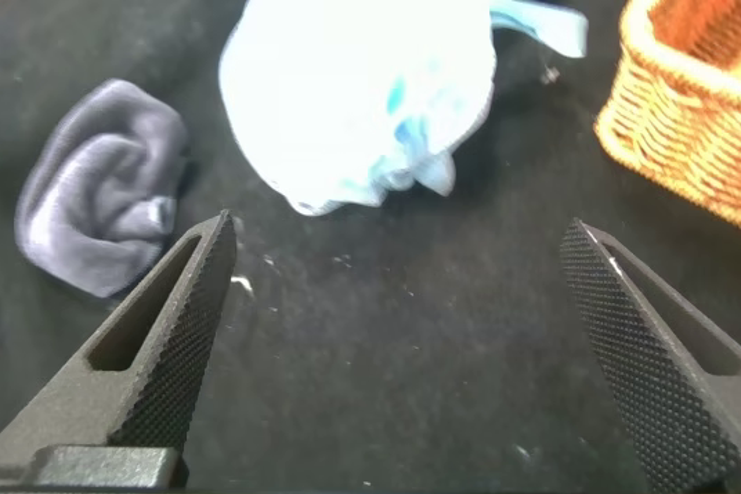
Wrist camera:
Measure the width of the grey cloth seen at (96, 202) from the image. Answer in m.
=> Around 0.097 m across.
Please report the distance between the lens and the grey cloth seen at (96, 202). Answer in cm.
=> 27.0 cm, roughly.
